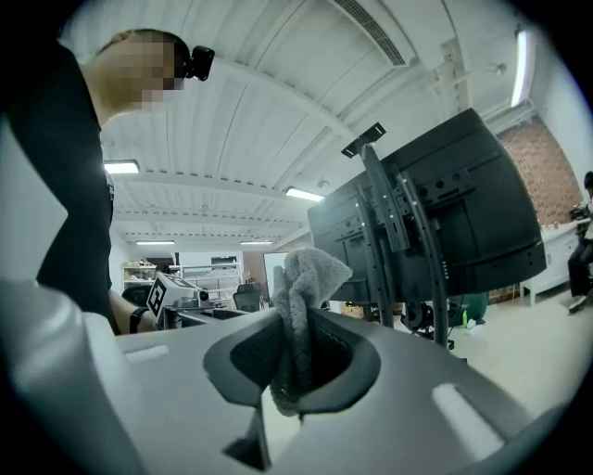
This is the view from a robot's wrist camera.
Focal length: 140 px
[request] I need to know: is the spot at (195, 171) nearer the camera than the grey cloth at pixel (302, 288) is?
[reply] Nope.
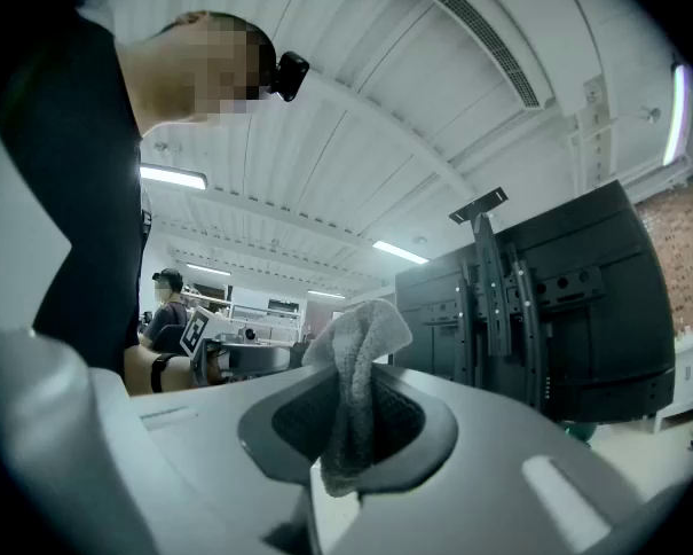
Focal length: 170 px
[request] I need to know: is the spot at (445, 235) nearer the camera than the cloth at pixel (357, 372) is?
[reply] Nope.
